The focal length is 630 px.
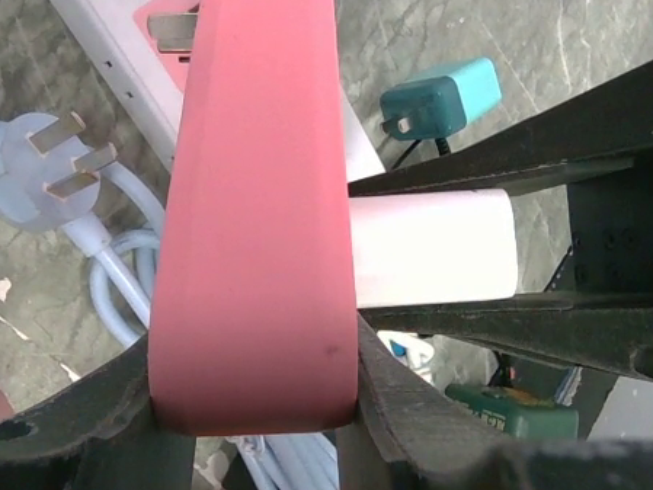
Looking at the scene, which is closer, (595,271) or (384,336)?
(595,271)

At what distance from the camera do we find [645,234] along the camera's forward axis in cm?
16.7

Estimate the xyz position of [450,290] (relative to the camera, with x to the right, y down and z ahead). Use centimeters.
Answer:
(2.8, 1.0, 14.6)

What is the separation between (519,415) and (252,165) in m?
0.271

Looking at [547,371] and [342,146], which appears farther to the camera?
[547,371]

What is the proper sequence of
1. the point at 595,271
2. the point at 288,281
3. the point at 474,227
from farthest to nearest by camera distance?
the point at 595,271 → the point at 474,227 → the point at 288,281

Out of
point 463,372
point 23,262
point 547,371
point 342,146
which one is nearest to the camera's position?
point 342,146

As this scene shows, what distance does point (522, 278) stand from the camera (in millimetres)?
414

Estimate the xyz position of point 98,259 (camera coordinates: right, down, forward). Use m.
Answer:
(-0.088, 0.006, 0.237)

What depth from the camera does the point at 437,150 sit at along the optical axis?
352 mm

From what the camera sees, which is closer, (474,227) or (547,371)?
(474,227)

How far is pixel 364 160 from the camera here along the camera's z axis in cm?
29.2

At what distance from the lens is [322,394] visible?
8.9cm

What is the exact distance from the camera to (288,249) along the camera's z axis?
0.095m

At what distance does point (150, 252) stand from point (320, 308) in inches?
6.93

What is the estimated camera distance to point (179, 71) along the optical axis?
22.7 centimetres

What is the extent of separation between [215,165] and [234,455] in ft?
0.714

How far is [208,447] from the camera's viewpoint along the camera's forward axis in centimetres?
28.1

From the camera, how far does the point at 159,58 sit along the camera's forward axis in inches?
8.76

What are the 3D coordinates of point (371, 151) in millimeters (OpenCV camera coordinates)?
(21, -44, 298)

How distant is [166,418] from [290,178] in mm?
42

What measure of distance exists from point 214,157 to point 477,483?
0.075 m

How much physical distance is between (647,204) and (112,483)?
147 millimetres
